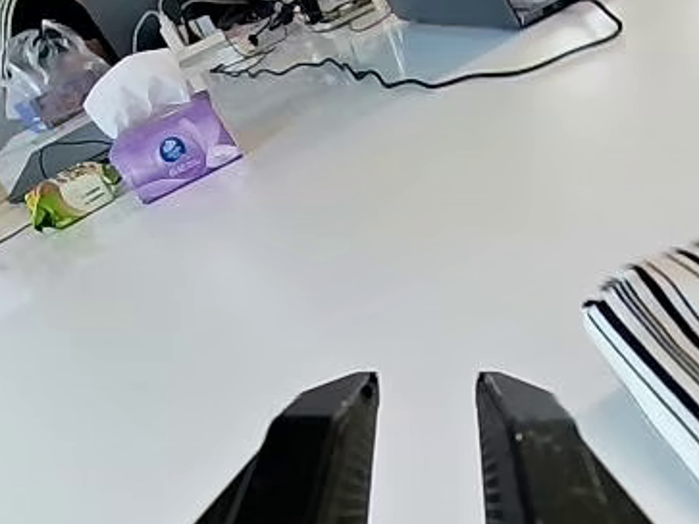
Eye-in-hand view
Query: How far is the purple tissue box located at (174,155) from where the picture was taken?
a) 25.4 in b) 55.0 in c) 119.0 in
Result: a) 25.4 in
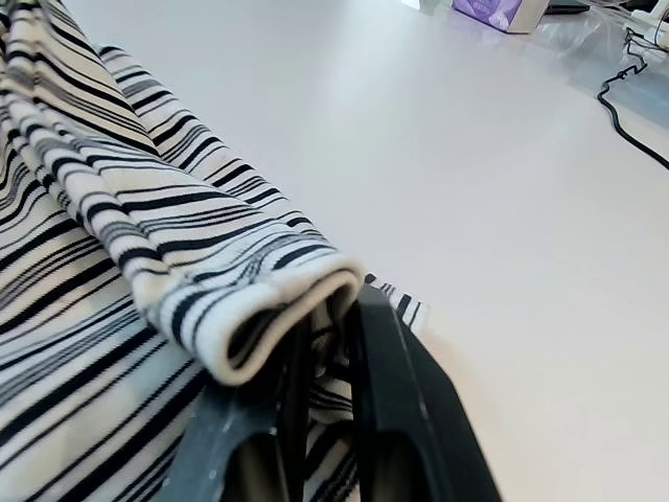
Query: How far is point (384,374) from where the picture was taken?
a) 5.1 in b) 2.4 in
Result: b) 2.4 in
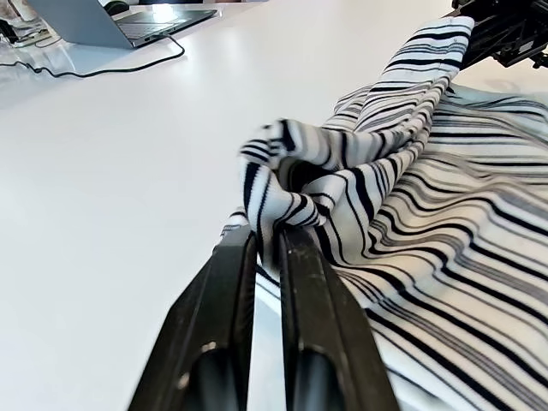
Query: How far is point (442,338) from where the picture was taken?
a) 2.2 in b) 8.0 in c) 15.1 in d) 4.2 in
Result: d) 4.2 in
